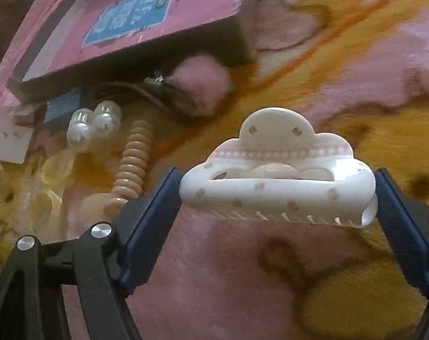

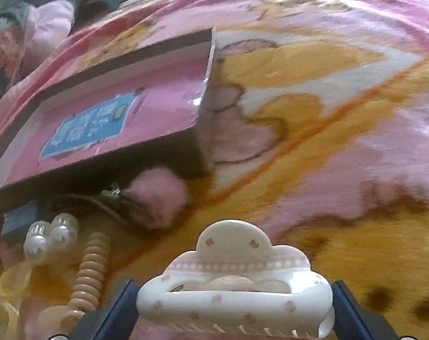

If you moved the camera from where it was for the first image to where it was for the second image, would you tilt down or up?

up

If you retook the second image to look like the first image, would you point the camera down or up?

down

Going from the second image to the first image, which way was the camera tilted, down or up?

down

